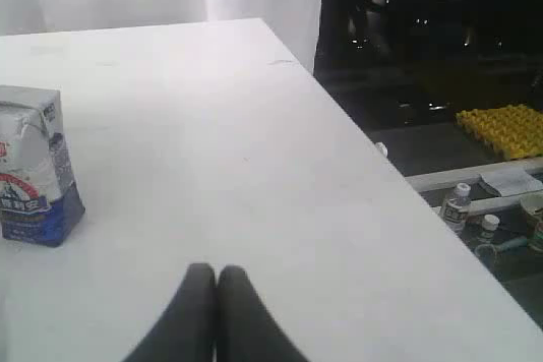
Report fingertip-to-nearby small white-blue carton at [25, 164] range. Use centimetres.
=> 23.1 cm.
